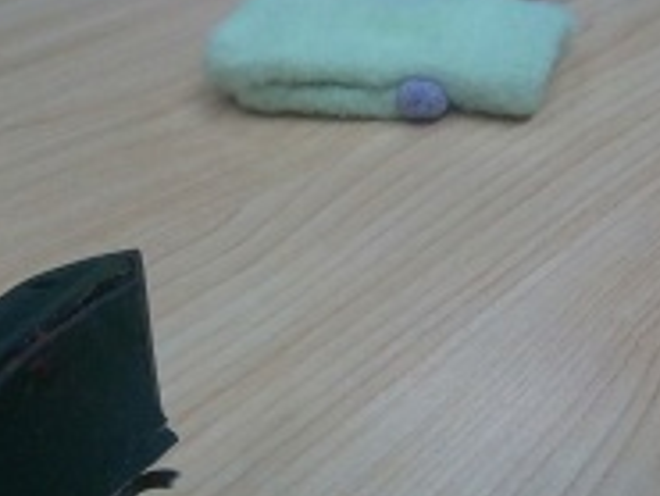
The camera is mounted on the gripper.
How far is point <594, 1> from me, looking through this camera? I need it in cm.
Around 29.9 centimetres.
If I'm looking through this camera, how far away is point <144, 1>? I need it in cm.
34.5 centimetres from the camera.
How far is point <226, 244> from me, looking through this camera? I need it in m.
Around 0.208 metres.
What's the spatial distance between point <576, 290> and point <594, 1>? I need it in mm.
About 171 millimetres.
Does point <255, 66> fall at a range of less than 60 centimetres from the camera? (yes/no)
Yes
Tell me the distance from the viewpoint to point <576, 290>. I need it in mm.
Somewhere near 177 millimetres.
